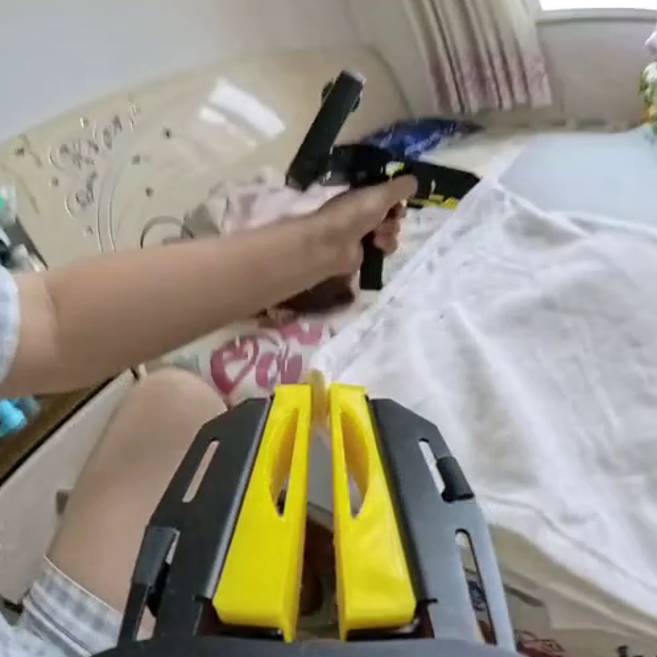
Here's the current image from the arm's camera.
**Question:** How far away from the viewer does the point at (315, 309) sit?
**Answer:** approx. 66.5 centimeters

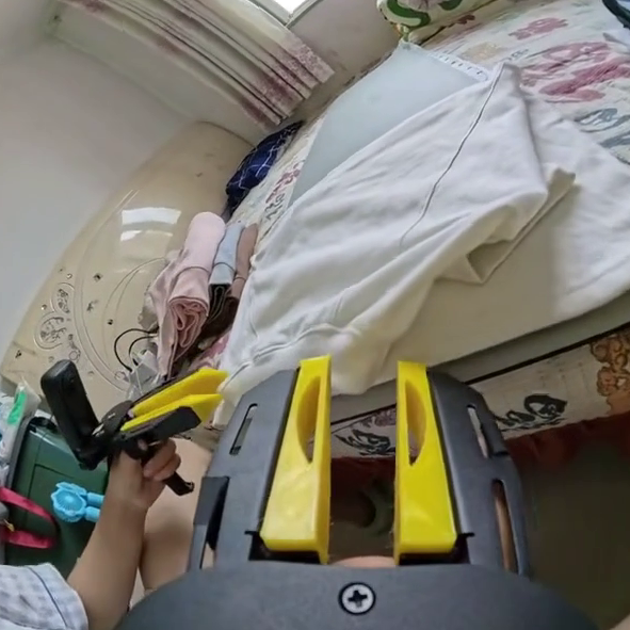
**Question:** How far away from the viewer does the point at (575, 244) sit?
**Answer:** approx. 14.6 centimeters

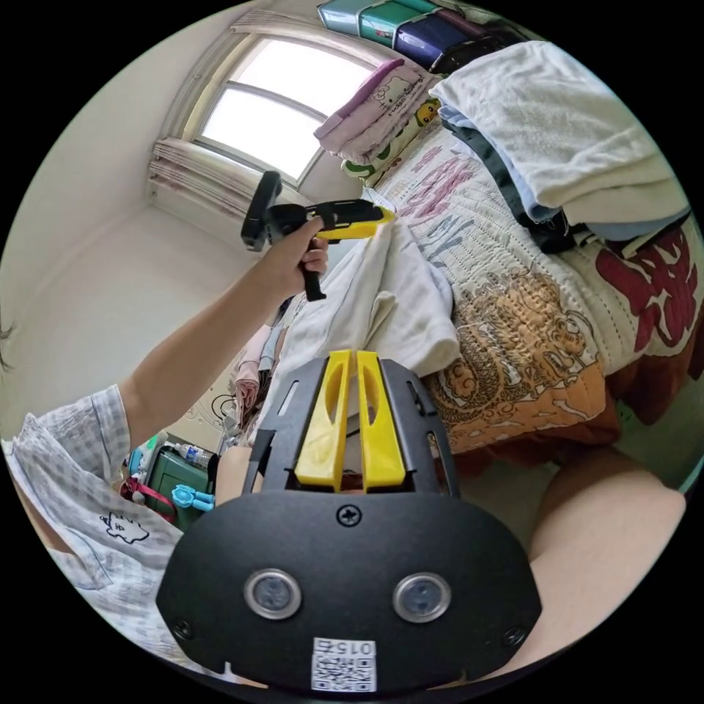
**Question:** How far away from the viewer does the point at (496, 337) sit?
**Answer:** approx. 14.1 centimeters

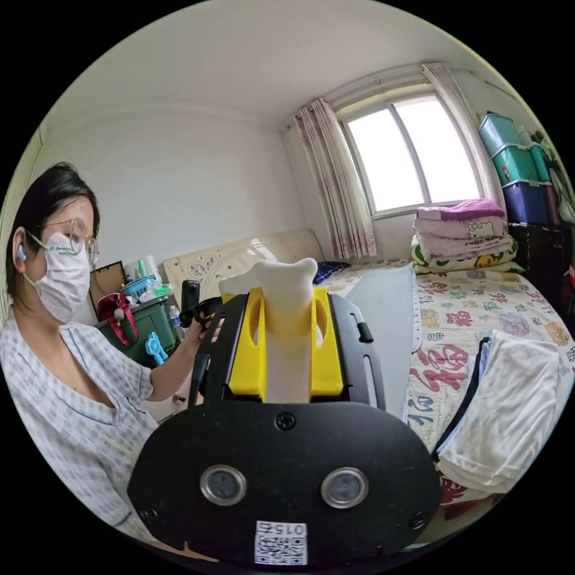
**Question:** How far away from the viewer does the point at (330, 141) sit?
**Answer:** approx. 174.1 centimeters

